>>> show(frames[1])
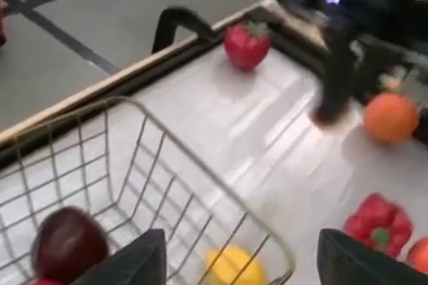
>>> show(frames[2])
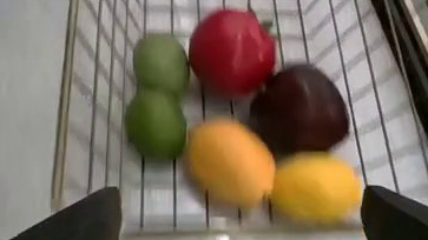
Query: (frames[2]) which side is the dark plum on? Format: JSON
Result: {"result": "right"}
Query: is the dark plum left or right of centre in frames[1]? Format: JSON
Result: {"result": "left"}
